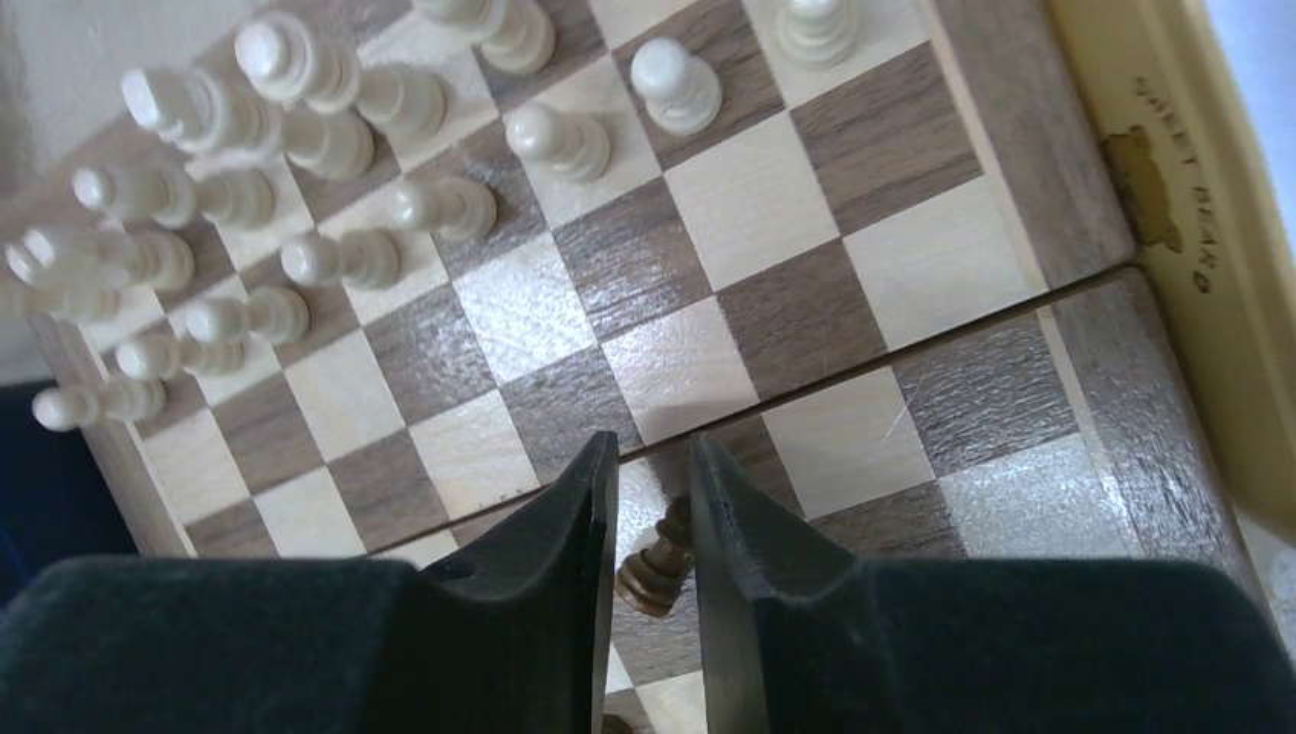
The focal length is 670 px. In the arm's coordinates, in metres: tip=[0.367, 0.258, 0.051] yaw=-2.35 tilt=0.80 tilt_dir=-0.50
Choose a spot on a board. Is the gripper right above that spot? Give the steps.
Board: pixel (884, 202)
Where the gripper would land: (667, 433)
Error right in the picture ≈ 0.048 m
Error up in the picture ≈ 0.052 m
Picture right, in the arm's axes = (cos(yaw), sin(yaw)) = (cos(-2.35), sin(-2.35)) = (-0.703, -0.711)
Picture up, in the arm's axes = (-sin(yaw), cos(yaw)) = (0.711, -0.703)
Move = error right · picture right + error up · picture up = 0.048 · (-0.703, -0.711) + 0.052 · (0.711, -0.703) = (0.003, -0.071) m
Goal = tip + move = (0.367, 0.258) + (0.003, -0.071) = (0.370, 0.187) m
Length of the move = √(0.003² + (-0.071)²) = 0.071 m
Lined up (within 0.02 m)? 0.071 ≥ 0.02, so no
